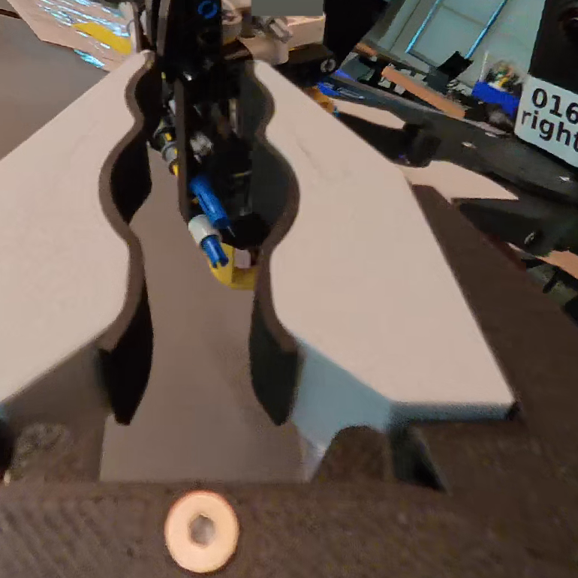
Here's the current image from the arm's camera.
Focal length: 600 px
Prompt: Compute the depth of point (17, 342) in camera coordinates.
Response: Somewhere near 71 mm.

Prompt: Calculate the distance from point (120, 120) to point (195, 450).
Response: Roughly 185 mm in a straight line.

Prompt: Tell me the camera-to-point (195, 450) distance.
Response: 262 mm from the camera.

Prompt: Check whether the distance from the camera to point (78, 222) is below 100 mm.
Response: yes

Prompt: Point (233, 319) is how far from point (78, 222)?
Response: 270 mm or so.

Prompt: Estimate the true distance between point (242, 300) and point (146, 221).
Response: ~80 mm

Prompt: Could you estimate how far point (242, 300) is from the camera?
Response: I'd say 373 mm.

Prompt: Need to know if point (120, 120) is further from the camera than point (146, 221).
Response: no

